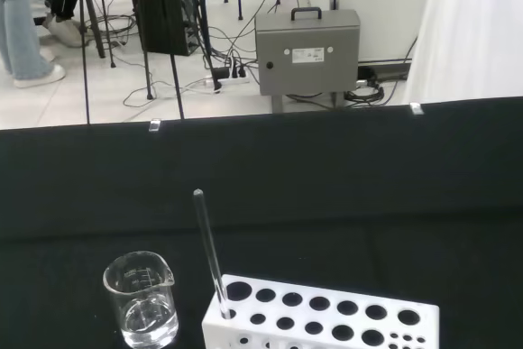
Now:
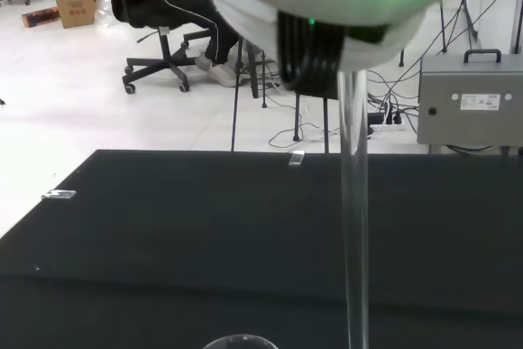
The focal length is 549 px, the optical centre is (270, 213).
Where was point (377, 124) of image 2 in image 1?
[224, 79]
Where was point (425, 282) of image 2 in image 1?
[255, 208]
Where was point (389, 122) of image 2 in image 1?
[234, 75]
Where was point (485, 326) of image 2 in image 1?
[292, 230]
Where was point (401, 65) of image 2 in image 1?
[240, 18]
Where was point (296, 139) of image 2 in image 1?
[149, 97]
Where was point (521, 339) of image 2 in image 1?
[313, 235]
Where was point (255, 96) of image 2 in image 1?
[102, 55]
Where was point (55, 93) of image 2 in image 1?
out of view
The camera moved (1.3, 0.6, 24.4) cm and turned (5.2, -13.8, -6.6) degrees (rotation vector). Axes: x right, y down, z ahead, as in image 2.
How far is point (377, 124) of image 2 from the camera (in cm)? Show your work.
In image 1: (224, 79)
Lens distortion: small
With the camera's turn undone = (224, 79) rotated by (-5.2, 13.8, 6.6) degrees = (369, 133)
Shift in y = 133 - 124 = 9 px, too small to triangulate
Estimated depth ~ 273.7 cm
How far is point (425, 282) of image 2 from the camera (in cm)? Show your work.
In image 1: (255, 208)
Lens distortion: small
With the camera's turn undone = (255, 208) rotated by (-5.2, 13.8, 6.6) degrees = (387, 265)
Shift in x = 387 - 425 = -38 px
Pixels from centre = 387 - 270 = 117 px
Depth = (focal length * move right - pixels from centre * move ahead) / shift = (549 * 1.3 - 117 * 24.4) / (-38) = (713.7 - 2854.8) / (-38) = -2141.1 / (-38) = 56.3 cm
